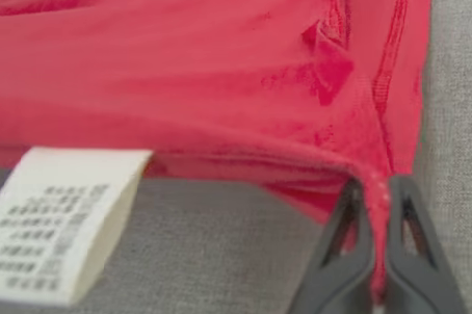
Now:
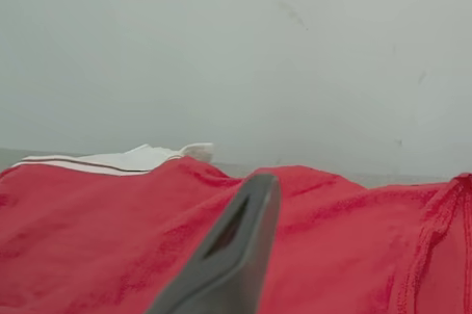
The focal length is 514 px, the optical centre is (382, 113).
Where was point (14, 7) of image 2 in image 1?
out of view
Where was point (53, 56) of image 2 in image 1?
out of view
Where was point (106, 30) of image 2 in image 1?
out of view
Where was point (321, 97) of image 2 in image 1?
out of view
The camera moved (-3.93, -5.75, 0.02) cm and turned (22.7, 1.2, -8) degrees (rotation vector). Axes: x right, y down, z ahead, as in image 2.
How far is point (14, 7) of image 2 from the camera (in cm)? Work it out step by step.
Match in image 1: out of view, so can't triangulate
Depth by eye ≈ 71.6 cm
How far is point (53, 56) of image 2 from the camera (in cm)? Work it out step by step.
Match in image 1: out of view, so can't triangulate
Depth by eye ≈ 73.7 cm
